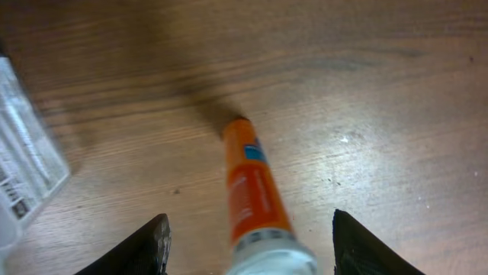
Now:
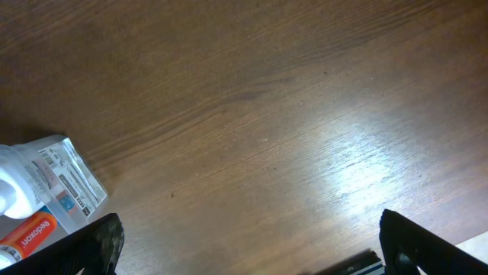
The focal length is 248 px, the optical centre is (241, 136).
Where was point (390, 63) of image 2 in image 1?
out of view
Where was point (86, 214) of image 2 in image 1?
[19, 214]
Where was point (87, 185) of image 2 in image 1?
[32, 155]
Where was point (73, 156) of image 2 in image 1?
[11, 97]
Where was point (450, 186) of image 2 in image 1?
out of view
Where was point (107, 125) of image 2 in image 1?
[90, 54]
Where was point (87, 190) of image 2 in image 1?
[30, 165]
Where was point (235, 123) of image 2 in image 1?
[308, 104]
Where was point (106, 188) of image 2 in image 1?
[69, 161]
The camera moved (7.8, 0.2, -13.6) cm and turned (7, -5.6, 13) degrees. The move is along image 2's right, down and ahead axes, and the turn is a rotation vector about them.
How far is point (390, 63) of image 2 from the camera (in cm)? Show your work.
Same point in image 1: out of view, so can't triangulate
Depth ~ 32.8 cm
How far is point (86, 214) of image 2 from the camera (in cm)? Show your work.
Same point in image 1: (19, 214)
Lens distortion: small
With the camera's turn undone = (19, 214) rotated by (-7, 5.6, -13) degrees = (74, 287)
Shift in y = 287 - 214 = 73 px
Pixels from centre = 287 - 136 = 151 px
Depth = (focal length * move down - pixels from centre * move ahead) / shift = (248 * 0.2 - 151 * (-13.6)) / 73 = (49.6 - (-2053.6)) / 73 = 2103.2 / 73 = 28.8 cm
